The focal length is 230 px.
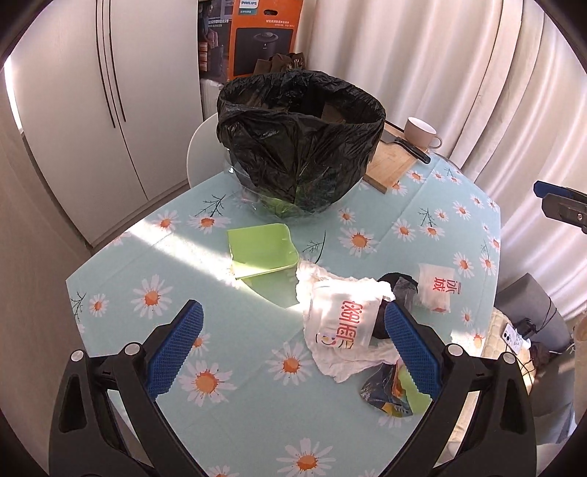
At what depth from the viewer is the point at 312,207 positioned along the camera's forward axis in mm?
294

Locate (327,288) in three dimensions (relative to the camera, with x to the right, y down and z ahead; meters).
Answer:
(0.033, 0.048, 0.210)

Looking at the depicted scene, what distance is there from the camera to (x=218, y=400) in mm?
199

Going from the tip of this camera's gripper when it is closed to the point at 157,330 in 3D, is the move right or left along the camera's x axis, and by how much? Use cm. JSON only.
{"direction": "left", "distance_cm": 5.6}

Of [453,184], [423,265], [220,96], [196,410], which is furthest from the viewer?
[453,184]

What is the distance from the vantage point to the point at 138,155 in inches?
38.85

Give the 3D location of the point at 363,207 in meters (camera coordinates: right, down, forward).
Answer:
(0.132, -0.057, 0.407)

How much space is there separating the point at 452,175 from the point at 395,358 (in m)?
0.610

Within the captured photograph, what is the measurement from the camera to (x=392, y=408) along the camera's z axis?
0.194 m

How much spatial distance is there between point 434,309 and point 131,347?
1.118 feet

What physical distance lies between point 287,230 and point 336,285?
12.8 centimetres

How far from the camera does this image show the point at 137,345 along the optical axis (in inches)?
2.51

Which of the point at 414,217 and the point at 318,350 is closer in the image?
the point at 318,350

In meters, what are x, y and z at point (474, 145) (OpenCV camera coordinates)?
(0.788, -0.405, 0.680)

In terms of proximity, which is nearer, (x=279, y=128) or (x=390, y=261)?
(x=279, y=128)

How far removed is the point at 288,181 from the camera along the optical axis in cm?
25.8

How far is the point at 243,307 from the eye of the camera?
274 mm

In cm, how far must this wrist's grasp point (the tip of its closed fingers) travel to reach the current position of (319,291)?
9.1

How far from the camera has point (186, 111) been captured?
1.053 metres

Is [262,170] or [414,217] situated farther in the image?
[414,217]

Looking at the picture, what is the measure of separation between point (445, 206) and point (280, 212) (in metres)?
0.415

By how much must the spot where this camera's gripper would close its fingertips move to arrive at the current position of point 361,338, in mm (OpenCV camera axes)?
(64, 58, 58)

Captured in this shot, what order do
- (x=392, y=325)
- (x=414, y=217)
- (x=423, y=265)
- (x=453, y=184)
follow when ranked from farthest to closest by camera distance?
(x=453, y=184)
(x=414, y=217)
(x=423, y=265)
(x=392, y=325)

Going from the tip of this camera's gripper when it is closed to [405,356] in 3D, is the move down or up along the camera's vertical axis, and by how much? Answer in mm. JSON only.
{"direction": "down", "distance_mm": 17}

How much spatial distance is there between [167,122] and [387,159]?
3.799 ft

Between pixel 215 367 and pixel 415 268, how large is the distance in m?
0.333

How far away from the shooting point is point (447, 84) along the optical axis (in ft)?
1.987
